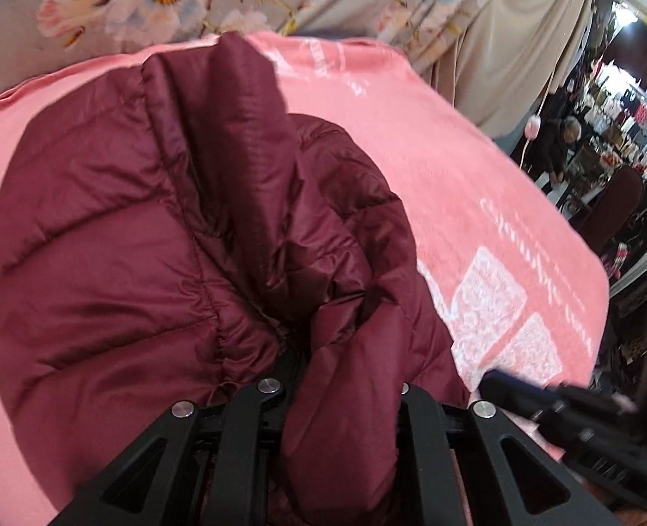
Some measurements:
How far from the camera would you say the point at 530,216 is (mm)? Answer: 400 mm
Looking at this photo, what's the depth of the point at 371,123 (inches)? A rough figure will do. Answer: 16 in
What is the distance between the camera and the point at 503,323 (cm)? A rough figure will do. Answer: 24 cm
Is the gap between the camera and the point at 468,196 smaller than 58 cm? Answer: Yes
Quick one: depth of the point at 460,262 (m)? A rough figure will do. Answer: 0.28 m
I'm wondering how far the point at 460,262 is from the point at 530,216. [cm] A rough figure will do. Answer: 26 cm
